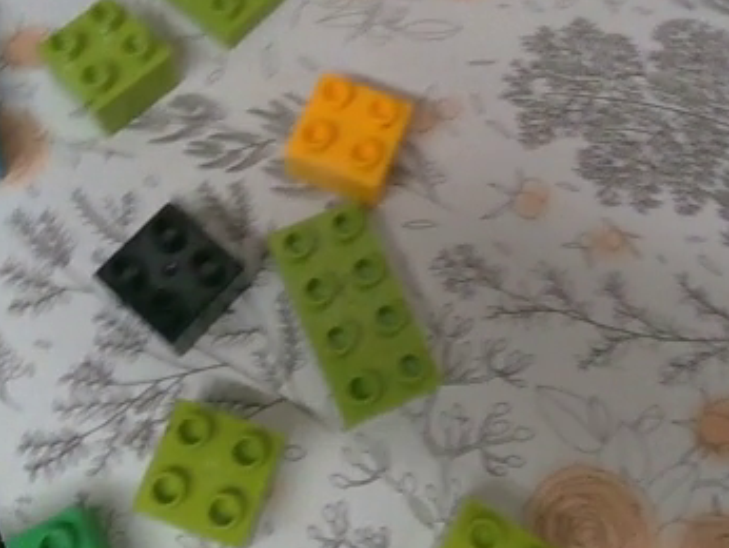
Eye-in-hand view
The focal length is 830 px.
If the image were rotated 90 degrees clockwise, would the black brick at 171,275 be below or above the orange brick at 348,135?
above
If x runs from the photo's left edge rightward, is the black brick at 171,275's x minus the orange brick at 348,135's x positive?
no
